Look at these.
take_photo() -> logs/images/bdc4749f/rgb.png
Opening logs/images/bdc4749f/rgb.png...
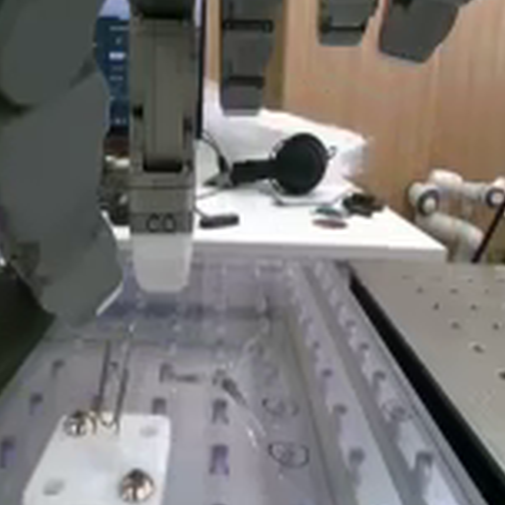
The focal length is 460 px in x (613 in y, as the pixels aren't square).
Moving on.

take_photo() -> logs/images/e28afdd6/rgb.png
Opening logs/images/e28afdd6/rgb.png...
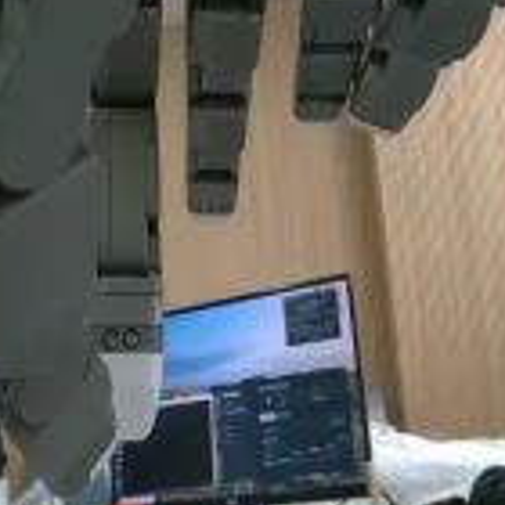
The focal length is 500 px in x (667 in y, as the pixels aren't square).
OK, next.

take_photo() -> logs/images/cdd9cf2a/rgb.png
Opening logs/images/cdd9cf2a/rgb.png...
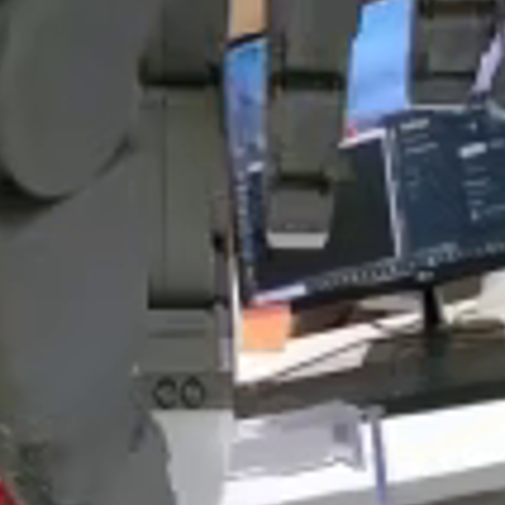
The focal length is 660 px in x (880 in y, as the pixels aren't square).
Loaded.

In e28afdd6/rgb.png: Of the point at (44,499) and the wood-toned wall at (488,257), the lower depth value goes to the point at (44,499).
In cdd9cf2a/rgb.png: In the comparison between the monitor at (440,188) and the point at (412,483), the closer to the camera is the point at (412,483).
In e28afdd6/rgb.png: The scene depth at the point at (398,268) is 2457 mm.
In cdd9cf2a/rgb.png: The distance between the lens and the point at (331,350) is 1055 mm.
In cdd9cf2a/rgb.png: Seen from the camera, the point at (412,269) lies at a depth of 889 mm.
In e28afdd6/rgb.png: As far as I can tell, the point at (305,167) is 2804 mm from the camera.
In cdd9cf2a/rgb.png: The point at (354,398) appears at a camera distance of 735 mm.
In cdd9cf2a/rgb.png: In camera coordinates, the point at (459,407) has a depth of 669 mm.
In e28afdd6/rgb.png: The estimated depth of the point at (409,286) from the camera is 2442 mm.
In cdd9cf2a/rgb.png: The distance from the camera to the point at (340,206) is 927 mm.
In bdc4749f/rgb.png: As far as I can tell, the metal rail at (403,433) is 181 mm from the camera.
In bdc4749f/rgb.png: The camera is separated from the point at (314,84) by 2428 mm.
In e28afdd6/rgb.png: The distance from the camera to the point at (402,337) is 2415 mm.
